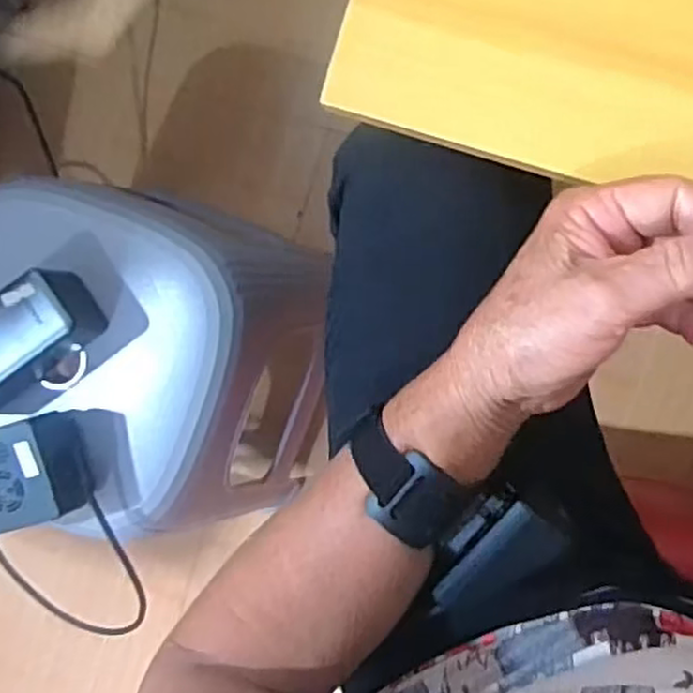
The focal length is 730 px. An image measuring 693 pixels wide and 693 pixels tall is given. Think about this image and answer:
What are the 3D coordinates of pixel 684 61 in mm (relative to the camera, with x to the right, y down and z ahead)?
(141, -118, 297)

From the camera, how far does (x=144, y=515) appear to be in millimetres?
565

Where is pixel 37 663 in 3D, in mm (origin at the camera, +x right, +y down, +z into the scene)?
(-365, 381, 901)

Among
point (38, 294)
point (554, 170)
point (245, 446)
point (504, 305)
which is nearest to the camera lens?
point (504, 305)

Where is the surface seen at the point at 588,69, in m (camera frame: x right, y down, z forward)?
(0.104, -0.118, 0.308)

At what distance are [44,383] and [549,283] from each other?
0.460 m

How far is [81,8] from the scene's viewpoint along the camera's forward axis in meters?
0.906

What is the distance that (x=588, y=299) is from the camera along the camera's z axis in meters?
0.256

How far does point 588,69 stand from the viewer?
0.308 m

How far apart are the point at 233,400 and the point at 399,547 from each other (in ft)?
0.967

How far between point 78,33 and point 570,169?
2.505 ft

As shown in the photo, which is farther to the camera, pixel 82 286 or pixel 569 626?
pixel 82 286

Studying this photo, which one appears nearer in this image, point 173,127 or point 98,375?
point 98,375

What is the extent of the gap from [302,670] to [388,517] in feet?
0.281

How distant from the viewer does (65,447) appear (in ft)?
1.806

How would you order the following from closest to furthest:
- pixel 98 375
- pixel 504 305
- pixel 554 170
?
pixel 504 305, pixel 554 170, pixel 98 375

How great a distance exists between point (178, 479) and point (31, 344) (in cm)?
14.1

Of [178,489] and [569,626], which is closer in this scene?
[569,626]

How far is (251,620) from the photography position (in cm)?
31.8

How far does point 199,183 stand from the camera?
2.904 feet

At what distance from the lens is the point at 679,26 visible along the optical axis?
296 mm

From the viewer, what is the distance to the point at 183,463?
1.847 ft

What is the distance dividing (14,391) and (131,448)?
9.8 centimetres
